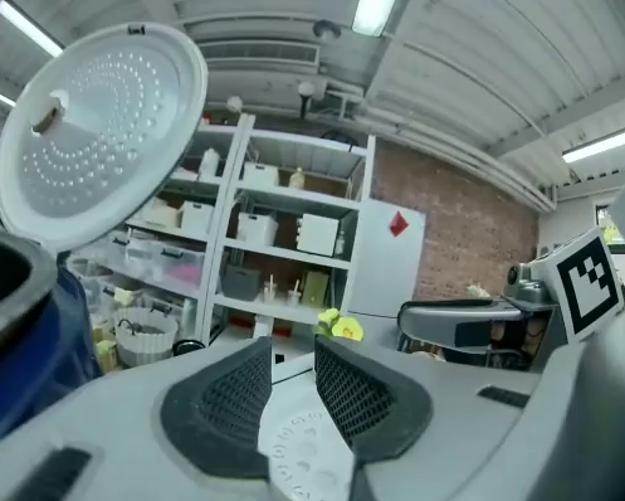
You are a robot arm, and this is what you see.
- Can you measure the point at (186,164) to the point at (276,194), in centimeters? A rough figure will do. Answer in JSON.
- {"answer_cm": 133}
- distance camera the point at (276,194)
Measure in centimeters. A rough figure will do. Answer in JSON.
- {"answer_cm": 127}
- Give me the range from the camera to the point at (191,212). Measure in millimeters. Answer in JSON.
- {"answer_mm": 1227}
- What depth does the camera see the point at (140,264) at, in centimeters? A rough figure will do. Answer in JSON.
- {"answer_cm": 108}
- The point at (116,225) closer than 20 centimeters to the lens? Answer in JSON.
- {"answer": true}
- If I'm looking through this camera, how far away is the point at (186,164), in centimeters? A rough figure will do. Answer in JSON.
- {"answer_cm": 171}
